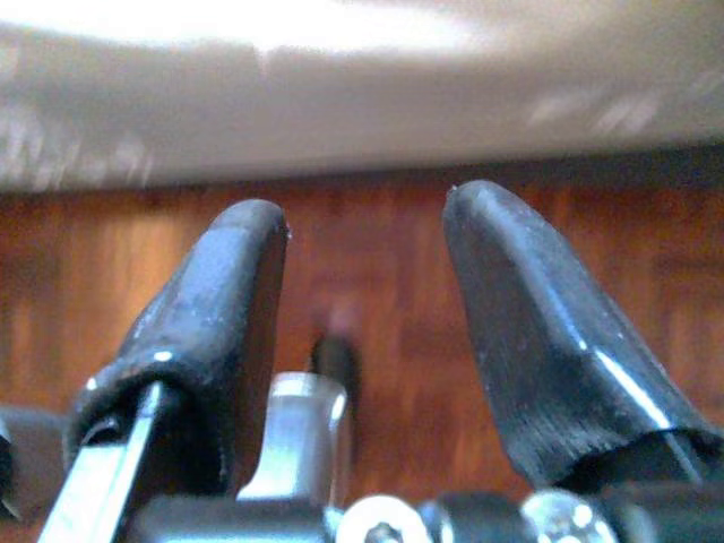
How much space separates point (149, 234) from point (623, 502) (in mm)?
730

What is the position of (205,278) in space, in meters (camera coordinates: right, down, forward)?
(-0.023, 0.002, 0.063)

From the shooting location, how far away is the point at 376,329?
26.22 inches

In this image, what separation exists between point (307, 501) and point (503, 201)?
0.058m

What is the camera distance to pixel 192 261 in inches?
2.63

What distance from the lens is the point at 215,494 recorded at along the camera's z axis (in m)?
0.068

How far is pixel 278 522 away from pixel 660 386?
0.165 ft

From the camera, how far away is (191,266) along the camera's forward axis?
0.216 feet

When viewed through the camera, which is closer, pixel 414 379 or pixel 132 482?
pixel 132 482

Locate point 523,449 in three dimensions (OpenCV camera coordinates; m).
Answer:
(0.023, 0.027, 0.066)

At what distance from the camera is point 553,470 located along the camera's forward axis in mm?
62

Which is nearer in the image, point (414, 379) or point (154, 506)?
point (154, 506)

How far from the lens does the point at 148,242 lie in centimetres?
68.5

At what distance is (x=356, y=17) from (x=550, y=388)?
11.88 inches

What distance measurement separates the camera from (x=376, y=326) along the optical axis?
0.666 meters

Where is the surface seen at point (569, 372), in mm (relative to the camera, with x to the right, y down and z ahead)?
(27, 14, 58)

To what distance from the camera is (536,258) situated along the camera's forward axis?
0.215 feet

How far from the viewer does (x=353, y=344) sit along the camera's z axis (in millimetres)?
668

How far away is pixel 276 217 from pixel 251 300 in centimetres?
2.7

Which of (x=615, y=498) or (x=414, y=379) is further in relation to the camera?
(x=414, y=379)

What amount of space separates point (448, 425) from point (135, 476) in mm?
657
